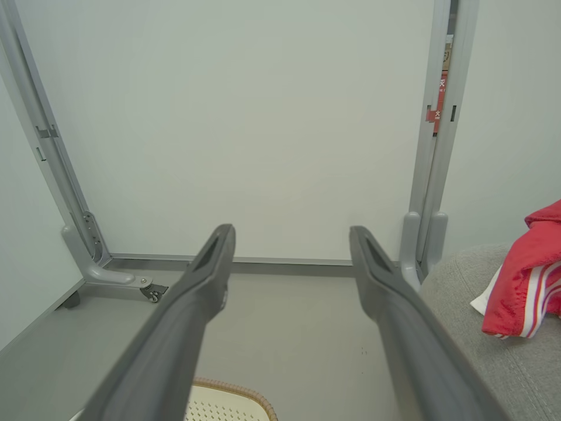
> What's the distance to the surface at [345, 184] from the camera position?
0.735 meters
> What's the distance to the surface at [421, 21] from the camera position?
0.563 meters
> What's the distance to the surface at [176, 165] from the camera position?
0.784 meters
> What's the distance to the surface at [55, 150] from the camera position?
0.784 meters
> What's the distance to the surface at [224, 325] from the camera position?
0.748 meters
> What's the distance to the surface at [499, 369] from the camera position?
0.272 meters
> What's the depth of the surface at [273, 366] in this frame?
0.635 meters
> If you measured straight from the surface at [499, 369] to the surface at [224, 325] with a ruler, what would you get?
0.614 meters
